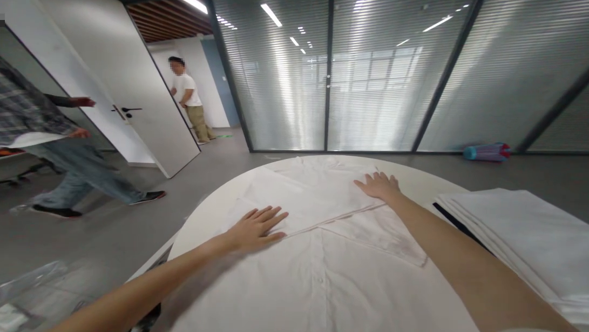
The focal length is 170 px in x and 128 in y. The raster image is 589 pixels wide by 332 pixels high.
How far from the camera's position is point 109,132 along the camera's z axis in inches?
79.65

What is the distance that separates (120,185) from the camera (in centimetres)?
152.8

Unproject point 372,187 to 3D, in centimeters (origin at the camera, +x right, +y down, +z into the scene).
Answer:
(22.6, 8.1, 50.8)

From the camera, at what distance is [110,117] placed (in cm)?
165.6

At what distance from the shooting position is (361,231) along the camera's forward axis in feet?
1.29

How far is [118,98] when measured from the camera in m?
1.46

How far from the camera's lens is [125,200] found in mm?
1586

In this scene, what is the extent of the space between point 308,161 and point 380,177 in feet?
0.94

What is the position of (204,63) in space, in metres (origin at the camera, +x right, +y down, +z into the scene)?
(-1.608, -2.411, 2.907)

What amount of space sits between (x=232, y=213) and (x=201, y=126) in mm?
2996

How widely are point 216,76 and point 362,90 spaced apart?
5354 mm

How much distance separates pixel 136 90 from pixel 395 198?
2.33 meters

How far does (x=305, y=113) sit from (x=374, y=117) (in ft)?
10.14

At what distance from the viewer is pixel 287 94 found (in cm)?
358.8

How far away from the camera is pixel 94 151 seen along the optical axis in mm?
1318

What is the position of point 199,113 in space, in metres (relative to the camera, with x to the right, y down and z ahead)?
(-1.620, -1.188, 2.824)

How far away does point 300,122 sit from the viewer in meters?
4.95
